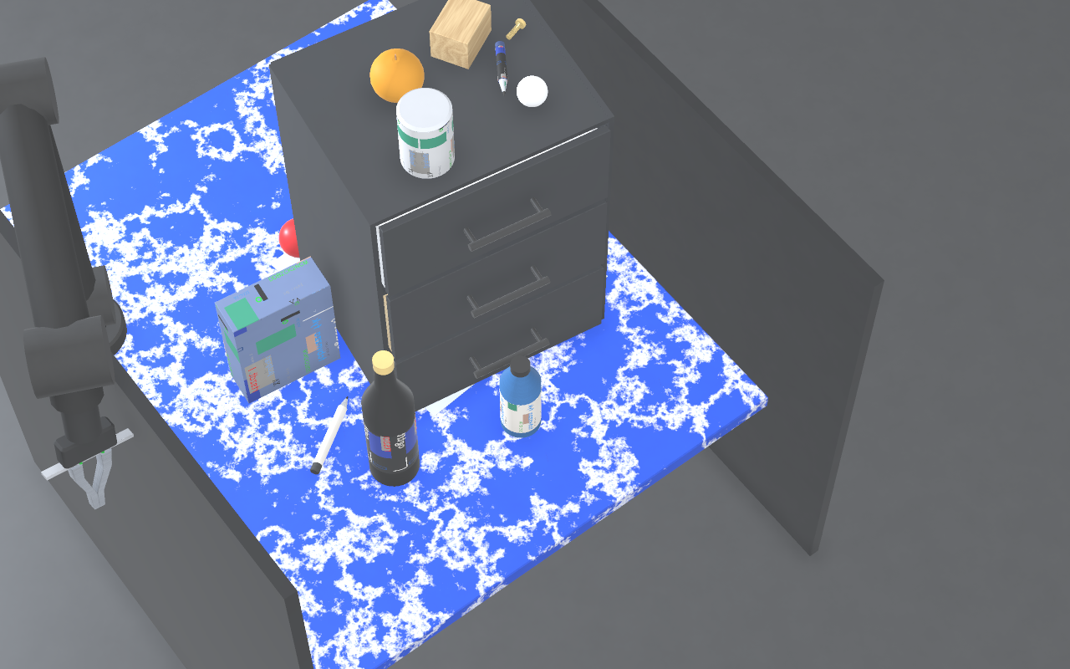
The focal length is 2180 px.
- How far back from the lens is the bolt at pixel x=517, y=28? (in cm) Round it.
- 306 cm
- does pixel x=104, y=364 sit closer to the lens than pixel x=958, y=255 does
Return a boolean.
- true
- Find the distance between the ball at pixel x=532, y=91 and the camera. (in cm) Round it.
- 296 cm
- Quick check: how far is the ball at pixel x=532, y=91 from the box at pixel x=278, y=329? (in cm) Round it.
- 56 cm
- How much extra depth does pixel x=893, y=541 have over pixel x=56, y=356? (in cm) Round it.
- 127 cm
